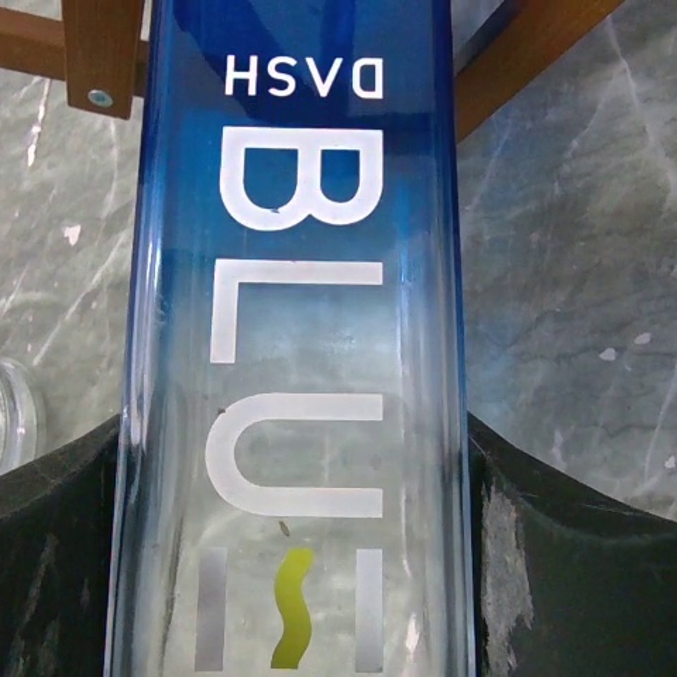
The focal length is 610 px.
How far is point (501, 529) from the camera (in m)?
0.087
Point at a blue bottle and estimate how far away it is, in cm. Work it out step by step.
Pixel: (294, 532)
Edges: (130, 338), (460, 338)
Apparent size = 460 - 130 = 330 px
Physical size: about 5.6 cm
Depth = focal length * physical size / apparent size = 610 * 5.6 / 330 = 10.4 cm
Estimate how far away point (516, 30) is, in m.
0.154
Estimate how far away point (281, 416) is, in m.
0.100
